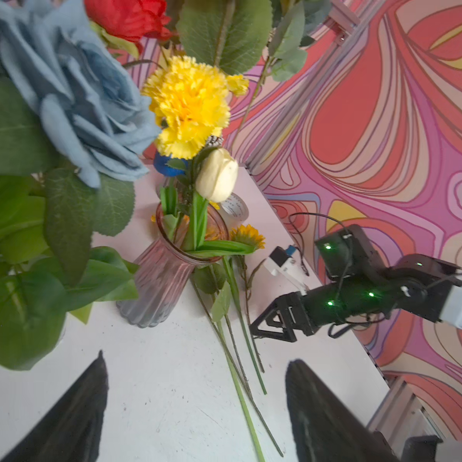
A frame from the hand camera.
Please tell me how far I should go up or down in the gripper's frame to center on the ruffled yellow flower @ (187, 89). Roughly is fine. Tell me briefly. 0.09 meters up in the tool frame.
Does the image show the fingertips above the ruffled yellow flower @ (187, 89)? No.
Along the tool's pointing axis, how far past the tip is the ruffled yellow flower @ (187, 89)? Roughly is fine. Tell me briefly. Roughly 0.14 meters.
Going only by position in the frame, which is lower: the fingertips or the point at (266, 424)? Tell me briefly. The point at (266, 424) is lower in the frame.
